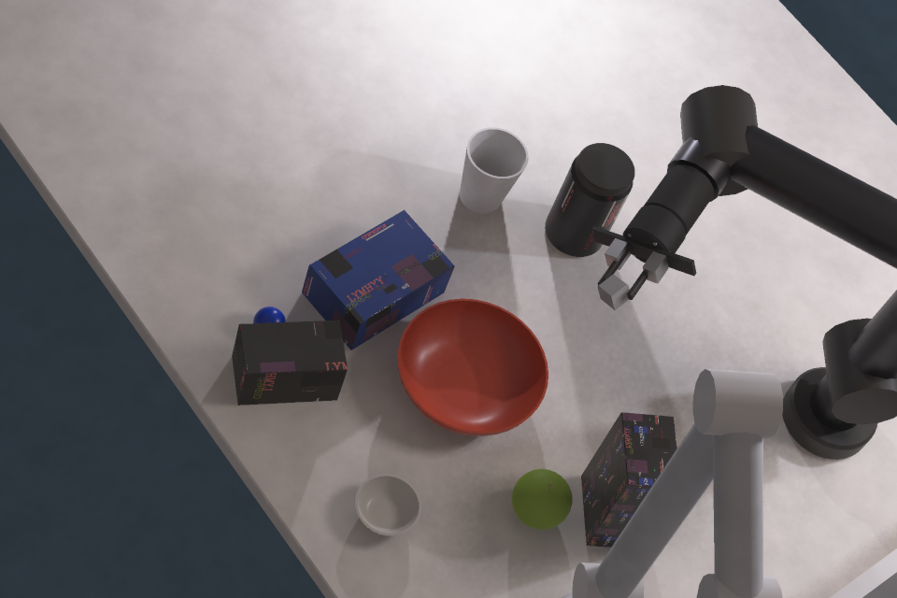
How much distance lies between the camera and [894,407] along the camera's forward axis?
212.0 cm

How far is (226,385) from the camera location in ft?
6.84

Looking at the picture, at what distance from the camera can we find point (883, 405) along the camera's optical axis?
211.6 centimetres

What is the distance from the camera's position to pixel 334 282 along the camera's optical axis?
2119 mm

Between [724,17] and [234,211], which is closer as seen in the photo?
[234,211]

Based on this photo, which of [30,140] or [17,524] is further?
[17,524]

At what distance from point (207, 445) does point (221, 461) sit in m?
0.04

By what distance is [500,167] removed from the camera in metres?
2.30

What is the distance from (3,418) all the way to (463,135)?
1.10 meters

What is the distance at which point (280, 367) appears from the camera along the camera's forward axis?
202.5cm

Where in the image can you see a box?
[377,278]

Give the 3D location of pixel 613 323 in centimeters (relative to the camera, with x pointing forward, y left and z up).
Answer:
(225.6, -21.4, -3.2)

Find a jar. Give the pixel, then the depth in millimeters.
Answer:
(590, 198), 2188 millimeters

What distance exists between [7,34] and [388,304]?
64.3cm

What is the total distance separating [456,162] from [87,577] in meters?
1.04

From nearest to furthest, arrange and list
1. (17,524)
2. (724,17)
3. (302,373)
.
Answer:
(302,373) → (724,17) → (17,524)

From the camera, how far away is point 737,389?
5.086 ft

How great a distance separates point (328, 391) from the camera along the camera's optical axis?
2.08 metres

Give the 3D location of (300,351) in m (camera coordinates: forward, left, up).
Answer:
(2.042, 0.174, -0.062)
